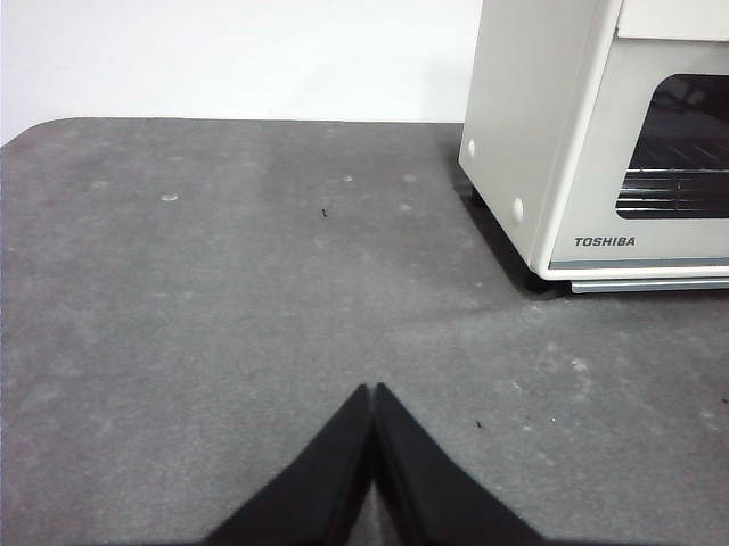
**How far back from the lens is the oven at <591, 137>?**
About 29.2 cm

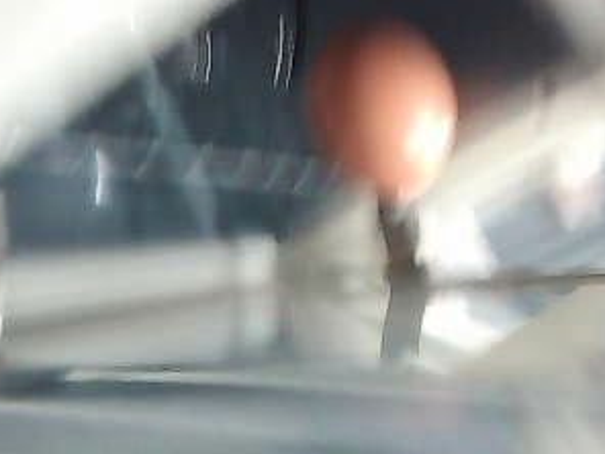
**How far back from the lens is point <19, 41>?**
About 11.5 cm

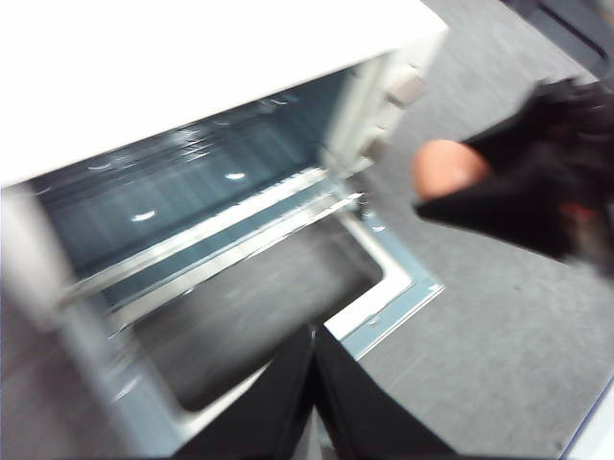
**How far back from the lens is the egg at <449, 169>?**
About 24.3 cm

